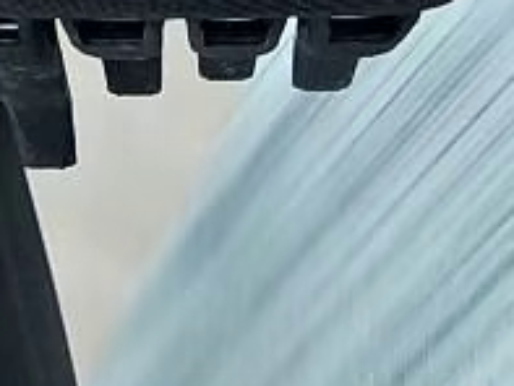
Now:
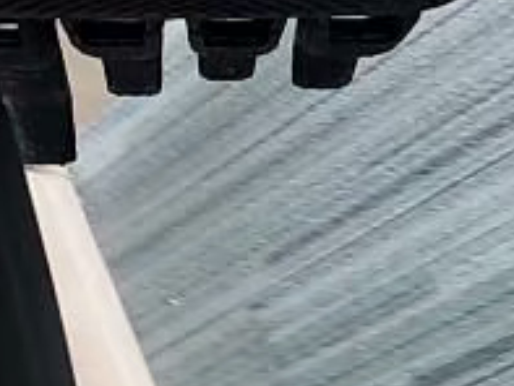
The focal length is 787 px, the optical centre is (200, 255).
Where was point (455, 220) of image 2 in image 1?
out of view
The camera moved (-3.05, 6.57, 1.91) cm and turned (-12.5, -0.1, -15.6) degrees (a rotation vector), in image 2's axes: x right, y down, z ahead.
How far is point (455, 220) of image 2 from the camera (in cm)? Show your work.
Match in image 1: out of view, so can't triangulate
Depth by eye ≈ 58.4 cm
